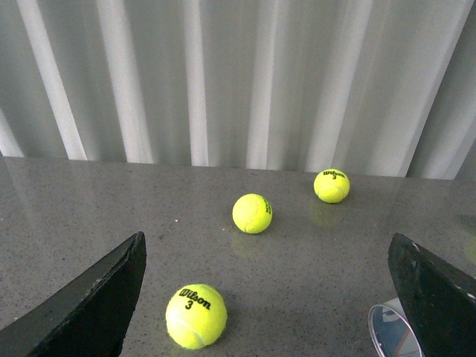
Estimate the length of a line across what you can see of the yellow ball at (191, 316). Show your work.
Real span ≈ 6.6 cm
Endpoints: (166, 316), (226, 316)
Apparent span = 226 − 166 = 60 px
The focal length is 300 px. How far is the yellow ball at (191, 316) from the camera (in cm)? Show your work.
Distance from the camera = focal length × real span ÷ apparent span = 300 × 6.6 ÷ 60 = 33.0 cm
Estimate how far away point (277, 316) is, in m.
0.377
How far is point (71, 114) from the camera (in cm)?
63.1
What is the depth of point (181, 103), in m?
0.650
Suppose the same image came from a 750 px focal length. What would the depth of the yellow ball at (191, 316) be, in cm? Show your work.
Distance from the camera = focal length × real span ÷ apparent span = 750 × 6.6 ÷ 60 = 82.5 cm
